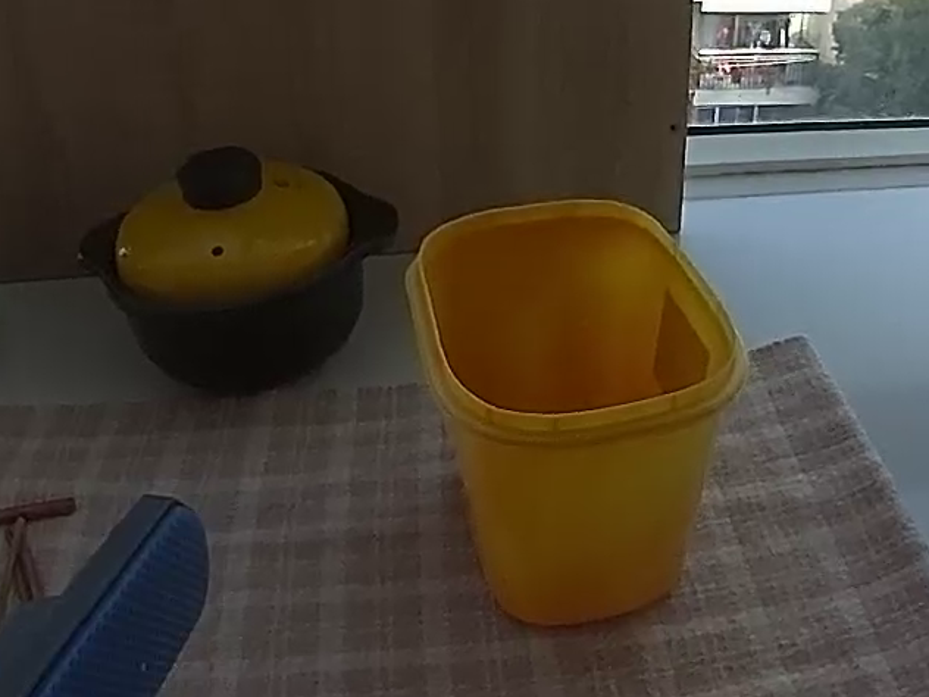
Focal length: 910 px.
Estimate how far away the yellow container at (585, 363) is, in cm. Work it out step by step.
Real size ≈ 18.7 cm
Edge pixels: (538, 205), (654, 600)
Apparent size = √((654 − 538)² + (600 − 205)²) = 412 px
Distance from the camera = focal length × real size ÷ apparent size = 910 × 18.7 ÷ 412 = 41.3 cm
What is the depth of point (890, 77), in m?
0.77
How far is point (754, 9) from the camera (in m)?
0.71
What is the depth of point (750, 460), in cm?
47.3
